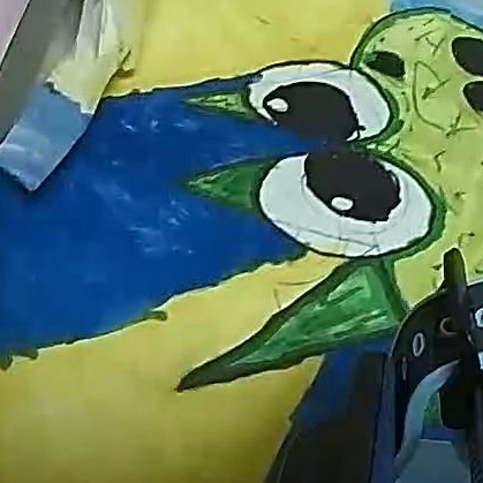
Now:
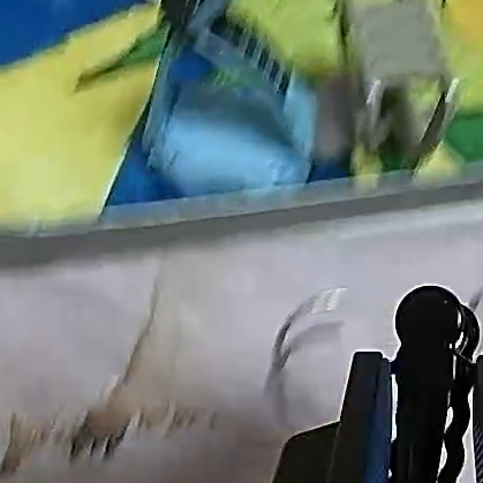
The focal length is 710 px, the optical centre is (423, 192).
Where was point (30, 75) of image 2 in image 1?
[107, 362]
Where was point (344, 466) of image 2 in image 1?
on the gripper
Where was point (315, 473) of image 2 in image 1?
on the gripper
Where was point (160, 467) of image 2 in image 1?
out of view
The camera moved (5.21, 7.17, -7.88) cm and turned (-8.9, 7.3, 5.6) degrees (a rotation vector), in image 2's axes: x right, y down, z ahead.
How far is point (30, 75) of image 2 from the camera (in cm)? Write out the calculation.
In image 1: (107, 362)
Lens distortion: too large to triangulate
Depth ≈ 24.1 cm
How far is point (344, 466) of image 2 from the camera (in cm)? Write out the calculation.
In image 1: it moves with the camera, so can't triangulate
Depth ≈ 8.7 cm
